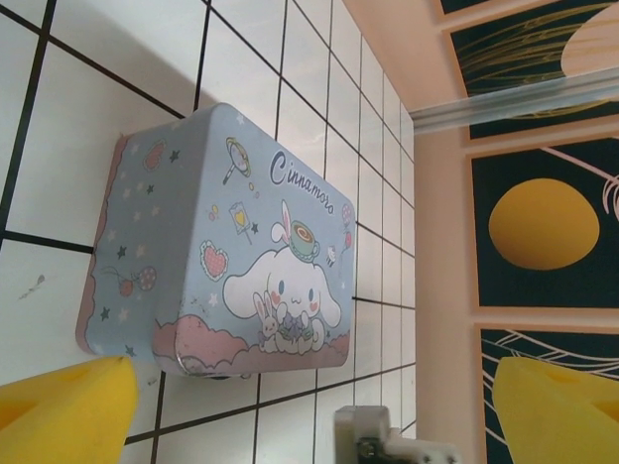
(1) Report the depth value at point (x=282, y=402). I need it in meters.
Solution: 0.346
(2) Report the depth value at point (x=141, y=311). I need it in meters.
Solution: 0.171
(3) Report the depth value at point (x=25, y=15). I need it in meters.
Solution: 0.184
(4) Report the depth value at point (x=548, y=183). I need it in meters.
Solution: 0.740
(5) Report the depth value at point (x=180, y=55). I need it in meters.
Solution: 0.268
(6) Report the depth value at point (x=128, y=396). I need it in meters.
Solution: 0.091
